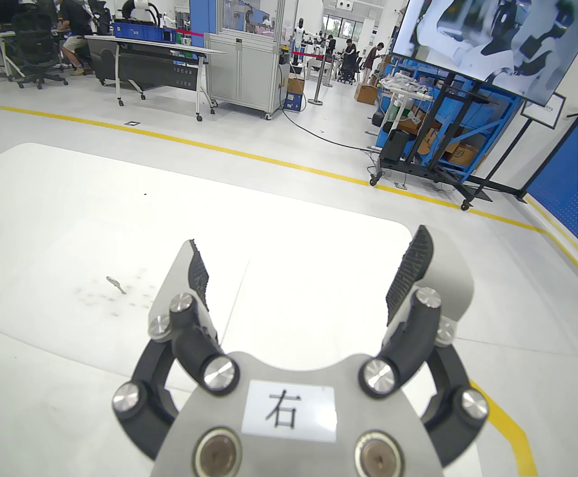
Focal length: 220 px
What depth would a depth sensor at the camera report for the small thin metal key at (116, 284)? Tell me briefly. Somewhere near 0.28 m.
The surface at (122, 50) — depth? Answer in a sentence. The camera is 2.53 m from the surface at (122, 50).
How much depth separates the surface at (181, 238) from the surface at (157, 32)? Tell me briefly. Roughly 1.91 m.
